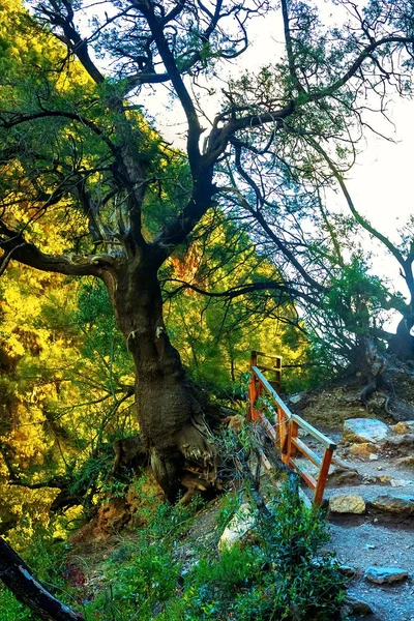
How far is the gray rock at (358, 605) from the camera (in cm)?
361.1
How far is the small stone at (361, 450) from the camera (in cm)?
774.2
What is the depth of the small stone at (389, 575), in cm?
402.7
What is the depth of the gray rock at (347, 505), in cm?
532.8
